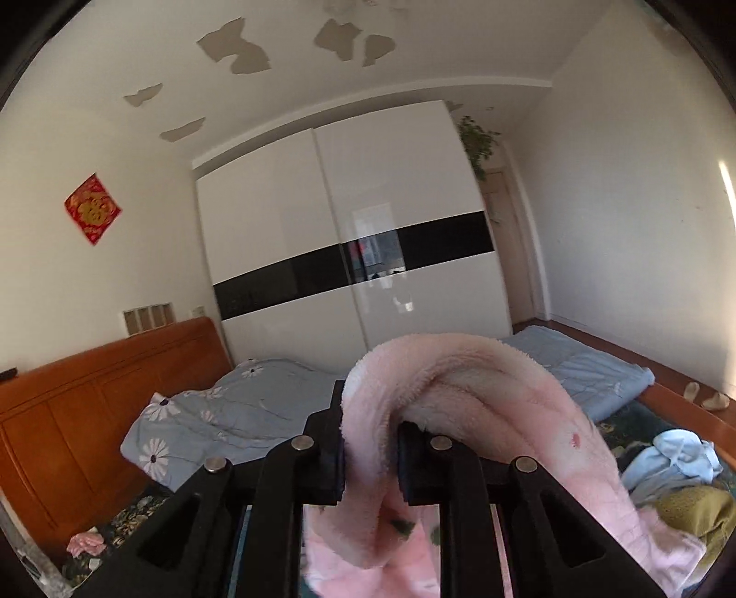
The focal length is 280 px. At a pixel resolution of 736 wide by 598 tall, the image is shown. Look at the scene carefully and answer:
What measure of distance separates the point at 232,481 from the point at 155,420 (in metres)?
1.172

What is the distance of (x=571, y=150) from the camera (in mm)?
1623

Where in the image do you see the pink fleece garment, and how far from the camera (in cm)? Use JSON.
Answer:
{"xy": [465, 391], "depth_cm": 9.5}

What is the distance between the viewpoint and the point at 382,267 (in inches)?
71.59

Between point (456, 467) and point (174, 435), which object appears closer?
point (456, 467)

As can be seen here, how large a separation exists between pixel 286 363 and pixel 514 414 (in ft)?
5.540

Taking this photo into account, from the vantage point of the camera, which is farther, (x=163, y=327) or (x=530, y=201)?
(x=530, y=201)

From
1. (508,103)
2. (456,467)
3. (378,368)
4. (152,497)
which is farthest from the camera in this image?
(508,103)

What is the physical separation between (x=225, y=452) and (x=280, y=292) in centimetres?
120.5

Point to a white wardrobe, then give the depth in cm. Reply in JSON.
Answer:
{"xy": [350, 221], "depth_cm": 178.4}

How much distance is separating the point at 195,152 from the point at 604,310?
372.2cm

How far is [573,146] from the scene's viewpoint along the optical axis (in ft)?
5.154

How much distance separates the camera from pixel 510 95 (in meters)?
1.645

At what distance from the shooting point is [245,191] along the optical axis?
1.800 m

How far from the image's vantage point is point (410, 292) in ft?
5.993

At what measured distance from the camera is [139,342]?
105.8 centimetres

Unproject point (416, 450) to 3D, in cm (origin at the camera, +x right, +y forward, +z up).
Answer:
(1.5, 7.8, -4.0)

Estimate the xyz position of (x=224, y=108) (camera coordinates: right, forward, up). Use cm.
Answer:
(-95.2, 134.6, 141.5)

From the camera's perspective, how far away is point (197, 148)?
5.467 feet
